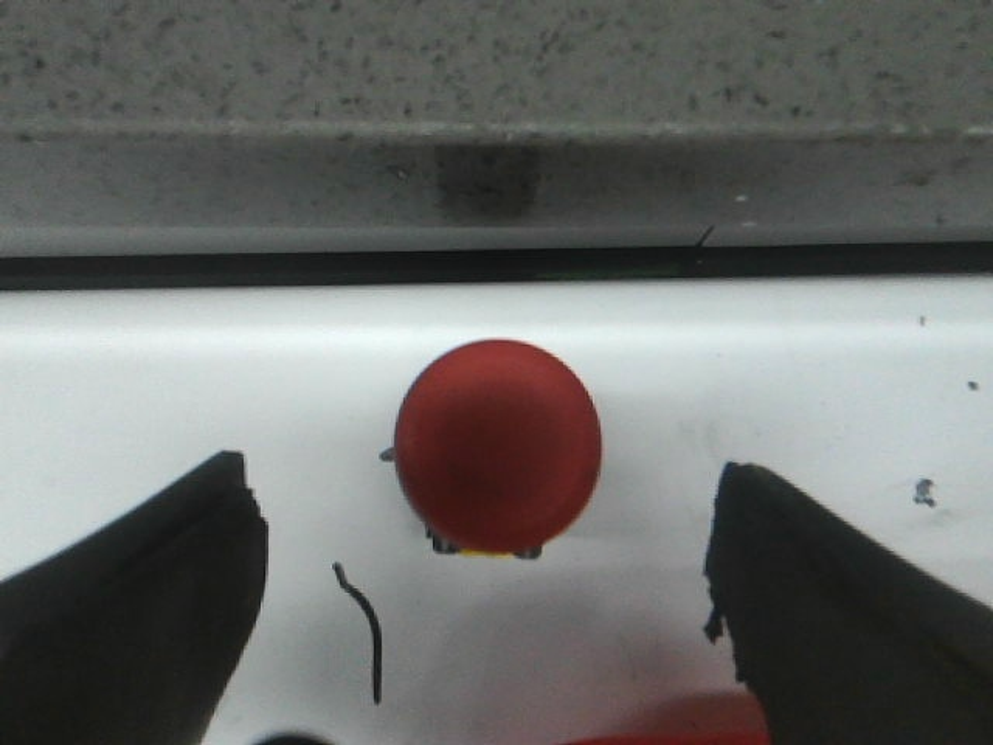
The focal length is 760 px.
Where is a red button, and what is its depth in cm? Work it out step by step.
Position in the image: (497, 447)
Edges: (444, 356), (552, 539)
Size in the image = sqrt((552 - 444)^2 + (539 - 356)^2) = 212 px
True size ≈ 3.9 cm
Distance = focal length * true size / size in the image = 760 * 3.9 / 212 = 14.0 cm
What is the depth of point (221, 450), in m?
0.21
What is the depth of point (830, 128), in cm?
13.7
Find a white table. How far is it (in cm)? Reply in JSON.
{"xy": [157, 374], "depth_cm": 21.5}
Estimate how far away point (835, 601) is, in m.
0.08
